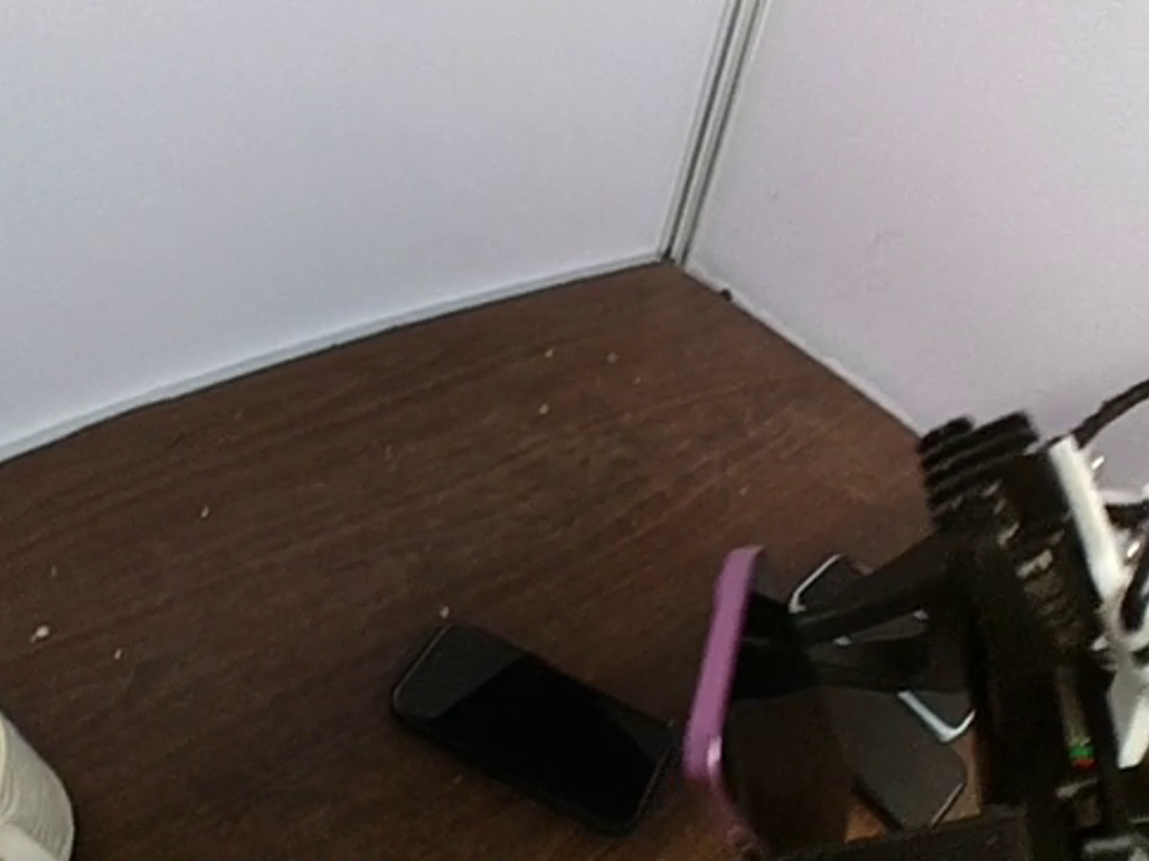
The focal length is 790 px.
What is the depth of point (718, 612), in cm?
19.5
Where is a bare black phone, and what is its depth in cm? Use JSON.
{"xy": [529, 723], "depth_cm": 42.7}
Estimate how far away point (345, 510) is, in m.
0.527
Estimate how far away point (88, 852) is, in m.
0.329
